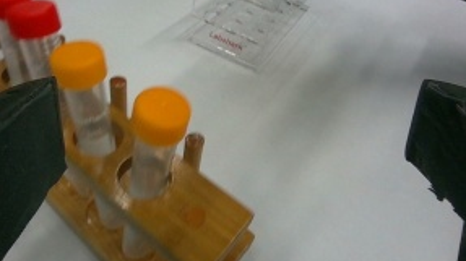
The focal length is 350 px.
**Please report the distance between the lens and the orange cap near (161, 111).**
0.124m

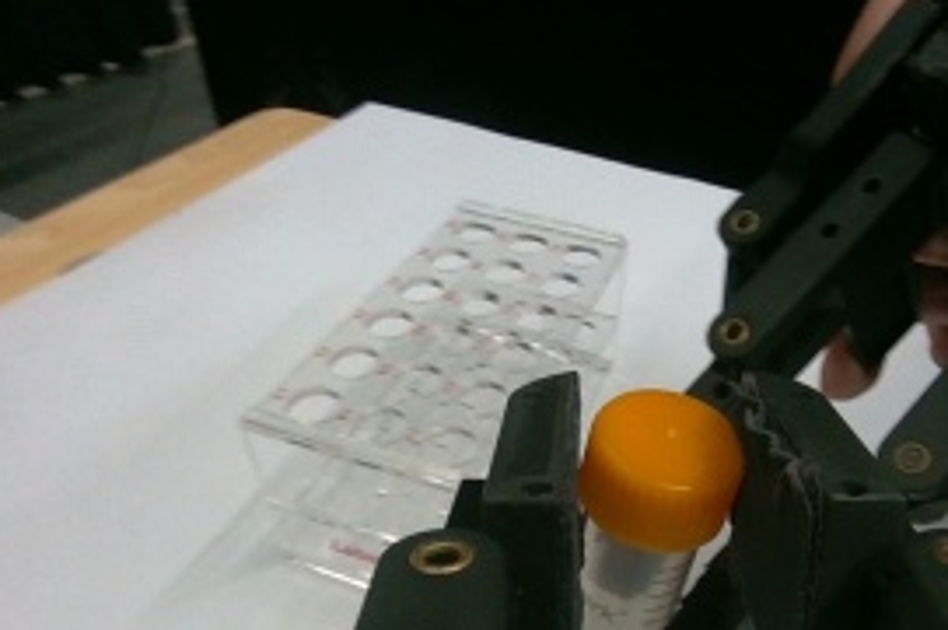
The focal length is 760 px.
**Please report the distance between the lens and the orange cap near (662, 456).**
0.087m

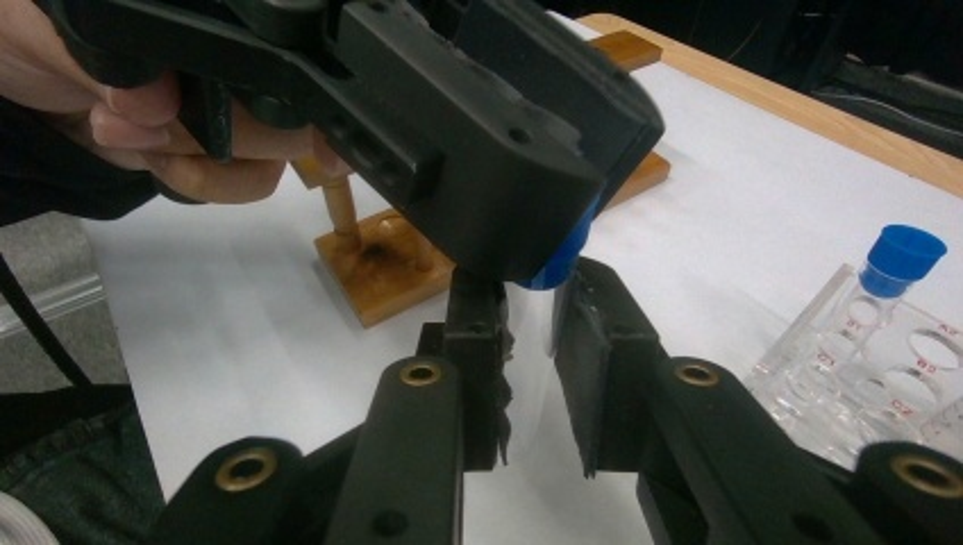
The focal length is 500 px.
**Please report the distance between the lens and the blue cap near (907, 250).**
0.147m

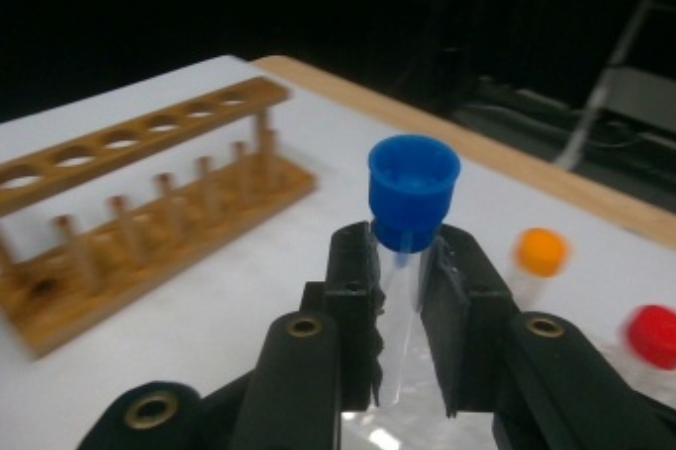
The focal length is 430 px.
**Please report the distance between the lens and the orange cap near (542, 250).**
0.180m

